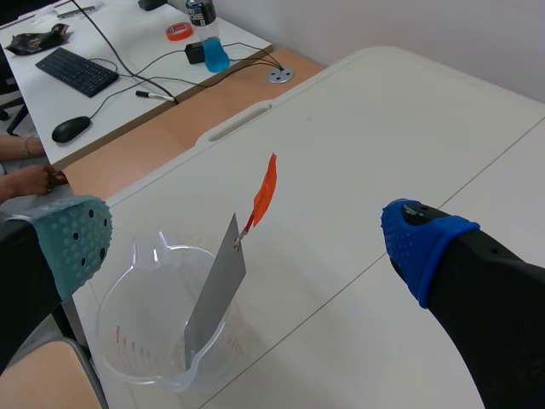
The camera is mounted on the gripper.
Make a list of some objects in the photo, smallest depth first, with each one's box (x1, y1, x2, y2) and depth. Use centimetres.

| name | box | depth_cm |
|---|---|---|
| clear plastic measuring cup | [96, 232, 244, 393] | 25.6 |
| plastic bottle | [186, 0, 230, 72] | 82.0 |
| black computer mouse | [52, 116, 91, 143] | 85.1 |
| black power adapter | [185, 42, 205, 65] | 95.8 |
| black keyboard | [36, 48, 119, 97] | 101.6 |
| orange tape roll | [165, 22, 192, 41] | 111.5 |
| black plastic bag | [5, 24, 68, 55] | 123.9 |

